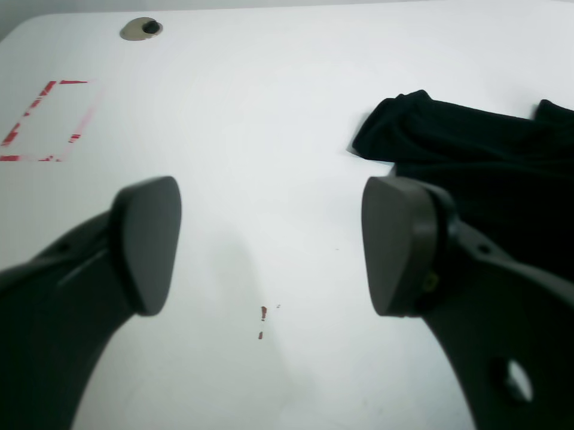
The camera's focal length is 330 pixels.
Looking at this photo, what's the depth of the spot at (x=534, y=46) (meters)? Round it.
Roughly 0.44 meters.
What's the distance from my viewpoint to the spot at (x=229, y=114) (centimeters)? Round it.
The depth is 38 centimeters.
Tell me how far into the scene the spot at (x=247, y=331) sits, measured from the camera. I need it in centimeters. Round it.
I'd say 22 centimeters.
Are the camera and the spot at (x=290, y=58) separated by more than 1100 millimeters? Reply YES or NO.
NO
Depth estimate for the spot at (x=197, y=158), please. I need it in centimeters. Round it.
Close to 33 centimeters.
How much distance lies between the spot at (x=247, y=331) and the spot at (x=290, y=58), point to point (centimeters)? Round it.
About 38 centimeters apart.
